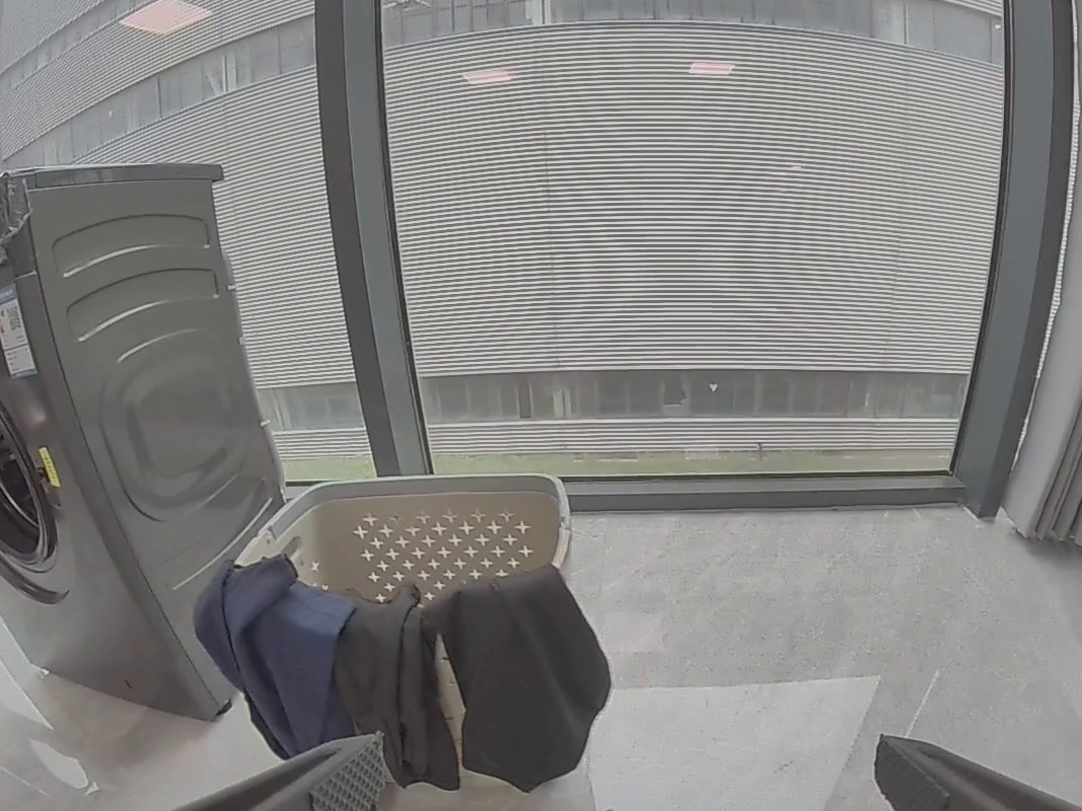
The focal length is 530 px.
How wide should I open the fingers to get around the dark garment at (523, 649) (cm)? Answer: 14.9 cm
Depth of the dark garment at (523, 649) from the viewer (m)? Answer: 0.472 m
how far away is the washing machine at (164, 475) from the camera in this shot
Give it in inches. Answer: 24.6 in
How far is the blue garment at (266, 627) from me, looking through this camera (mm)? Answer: 449 mm
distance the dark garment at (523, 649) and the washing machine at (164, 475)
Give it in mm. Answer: 619 mm
